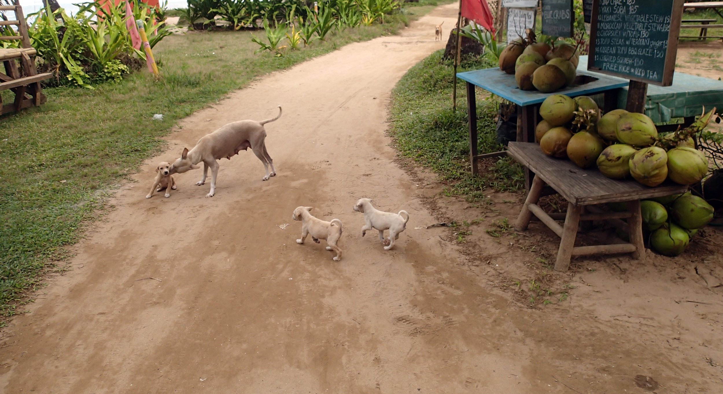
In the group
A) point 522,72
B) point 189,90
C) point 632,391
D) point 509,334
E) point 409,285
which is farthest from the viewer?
point 189,90

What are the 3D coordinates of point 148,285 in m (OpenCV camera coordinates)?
(-1.69, 0.70, 4.00)

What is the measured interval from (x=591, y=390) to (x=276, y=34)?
13.2 metres

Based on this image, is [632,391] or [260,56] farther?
[260,56]

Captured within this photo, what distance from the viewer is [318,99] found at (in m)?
9.73

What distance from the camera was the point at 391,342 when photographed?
3.21 metres

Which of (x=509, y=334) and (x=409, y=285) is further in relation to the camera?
(x=409, y=285)

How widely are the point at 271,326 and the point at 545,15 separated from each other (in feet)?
13.4

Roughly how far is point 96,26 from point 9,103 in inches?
143

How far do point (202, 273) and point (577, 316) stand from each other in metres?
2.83

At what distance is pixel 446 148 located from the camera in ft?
21.1

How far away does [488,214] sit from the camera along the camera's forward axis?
4777 millimetres

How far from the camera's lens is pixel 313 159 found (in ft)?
21.8

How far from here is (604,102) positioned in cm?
460

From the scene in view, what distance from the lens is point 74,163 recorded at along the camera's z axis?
6648mm

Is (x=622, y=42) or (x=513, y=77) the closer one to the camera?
(x=622, y=42)

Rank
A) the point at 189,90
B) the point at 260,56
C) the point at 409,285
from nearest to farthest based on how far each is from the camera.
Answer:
1. the point at 409,285
2. the point at 189,90
3. the point at 260,56

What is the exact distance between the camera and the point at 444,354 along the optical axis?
308 cm

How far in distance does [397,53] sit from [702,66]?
294 inches

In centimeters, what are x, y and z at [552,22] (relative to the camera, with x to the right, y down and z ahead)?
(191, -175, 507)

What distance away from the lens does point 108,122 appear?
830cm

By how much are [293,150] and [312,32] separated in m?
9.24

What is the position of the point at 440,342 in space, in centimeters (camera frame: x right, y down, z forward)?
(49, 92, 318)
